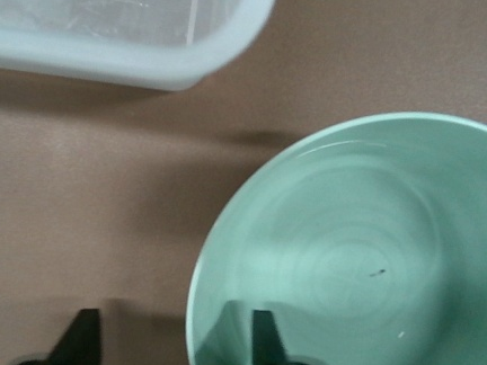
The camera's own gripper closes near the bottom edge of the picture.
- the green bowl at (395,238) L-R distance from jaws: Right 8.3 centimetres
